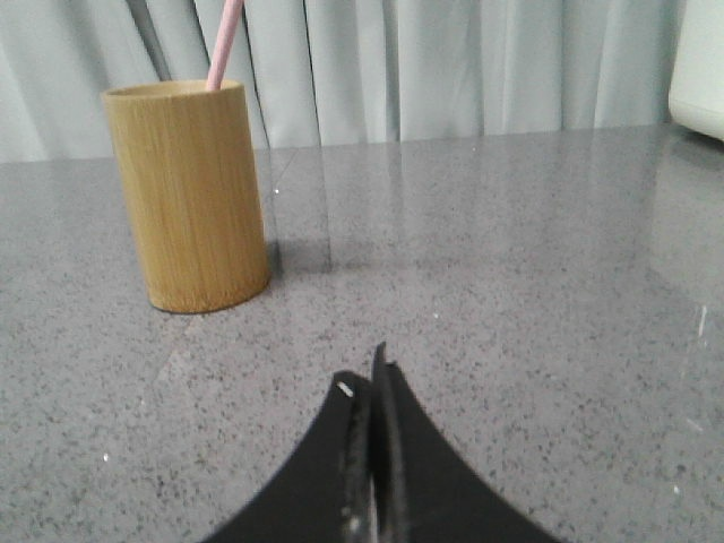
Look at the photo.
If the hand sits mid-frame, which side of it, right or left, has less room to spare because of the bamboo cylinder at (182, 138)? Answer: Left
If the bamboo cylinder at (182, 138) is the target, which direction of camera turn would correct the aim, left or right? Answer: Left
